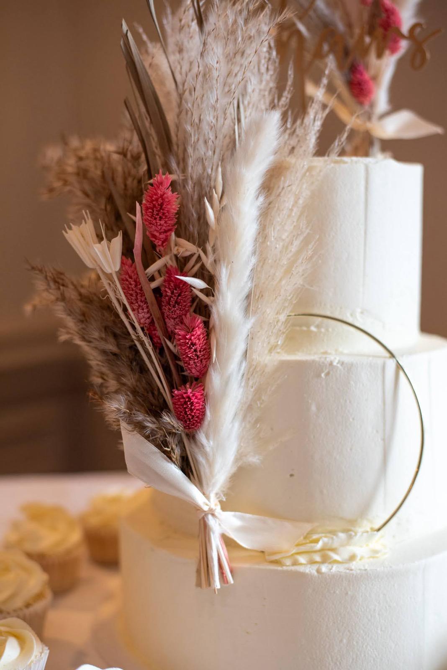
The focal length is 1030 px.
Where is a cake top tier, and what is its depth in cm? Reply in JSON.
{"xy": [363, 254], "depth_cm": 70.8}
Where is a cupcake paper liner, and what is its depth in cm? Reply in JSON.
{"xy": [61, 568], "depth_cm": 85.8}
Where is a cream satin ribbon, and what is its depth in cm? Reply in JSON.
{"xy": [233, 522], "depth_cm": 67.7}
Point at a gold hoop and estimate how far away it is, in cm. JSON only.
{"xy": [415, 397], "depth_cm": 69.5}
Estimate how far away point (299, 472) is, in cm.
68.4
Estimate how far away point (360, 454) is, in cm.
68.7
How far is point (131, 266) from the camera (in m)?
0.654
